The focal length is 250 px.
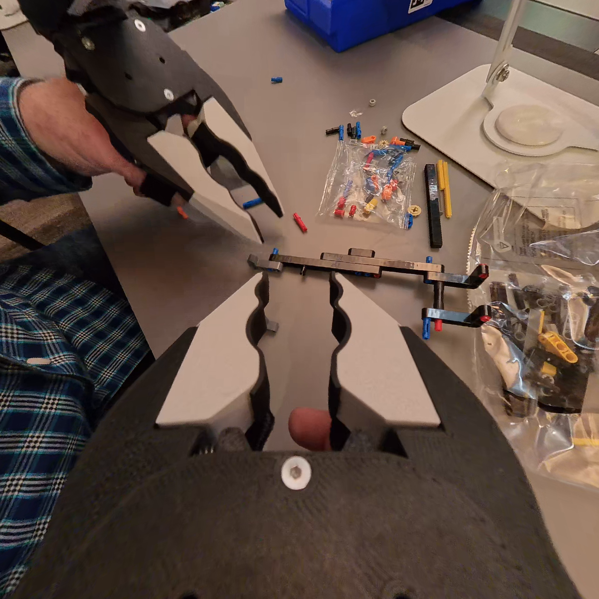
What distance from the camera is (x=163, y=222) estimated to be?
0.278 metres

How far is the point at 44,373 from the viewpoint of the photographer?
17.8 cm

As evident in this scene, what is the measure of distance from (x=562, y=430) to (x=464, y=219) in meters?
0.181

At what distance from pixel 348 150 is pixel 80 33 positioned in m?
0.234

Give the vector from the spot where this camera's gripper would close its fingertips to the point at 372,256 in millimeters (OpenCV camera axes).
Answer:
(65, -23, 71)

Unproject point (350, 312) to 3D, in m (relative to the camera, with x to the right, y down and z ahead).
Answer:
(0.021, 0.005, 0.102)

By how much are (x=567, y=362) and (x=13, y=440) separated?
0.366 metres

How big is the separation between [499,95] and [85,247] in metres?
0.532

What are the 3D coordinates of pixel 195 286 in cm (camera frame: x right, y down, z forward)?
(-10.0, -1.3, 24.3)

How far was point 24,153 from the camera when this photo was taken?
0.613 ft

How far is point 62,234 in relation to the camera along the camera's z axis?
1248 mm

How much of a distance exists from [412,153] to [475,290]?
174mm

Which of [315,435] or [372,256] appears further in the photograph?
[372,256]

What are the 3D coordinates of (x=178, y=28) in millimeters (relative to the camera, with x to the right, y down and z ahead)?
(-220, -491, 456)

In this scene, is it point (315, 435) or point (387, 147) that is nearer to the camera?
point (315, 435)

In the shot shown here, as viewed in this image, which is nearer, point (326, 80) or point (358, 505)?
point (358, 505)

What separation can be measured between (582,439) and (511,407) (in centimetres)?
4.1

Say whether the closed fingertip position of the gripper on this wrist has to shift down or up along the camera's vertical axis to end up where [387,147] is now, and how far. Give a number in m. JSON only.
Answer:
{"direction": "up", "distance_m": 0.157}

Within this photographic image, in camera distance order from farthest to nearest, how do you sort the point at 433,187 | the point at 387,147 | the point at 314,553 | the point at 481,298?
the point at 387,147 → the point at 433,187 → the point at 481,298 → the point at 314,553

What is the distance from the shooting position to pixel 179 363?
77mm

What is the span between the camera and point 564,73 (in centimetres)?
30.7

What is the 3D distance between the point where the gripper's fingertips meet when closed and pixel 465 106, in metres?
0.324

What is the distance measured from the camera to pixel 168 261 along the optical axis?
257mm

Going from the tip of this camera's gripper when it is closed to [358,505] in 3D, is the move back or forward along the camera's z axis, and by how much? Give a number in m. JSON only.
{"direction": "back", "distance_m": 0.107}

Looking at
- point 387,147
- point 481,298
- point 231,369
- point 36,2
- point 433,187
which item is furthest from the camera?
point 387,147

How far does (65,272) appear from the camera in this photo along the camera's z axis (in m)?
0.299

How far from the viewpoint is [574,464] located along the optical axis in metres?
0.160
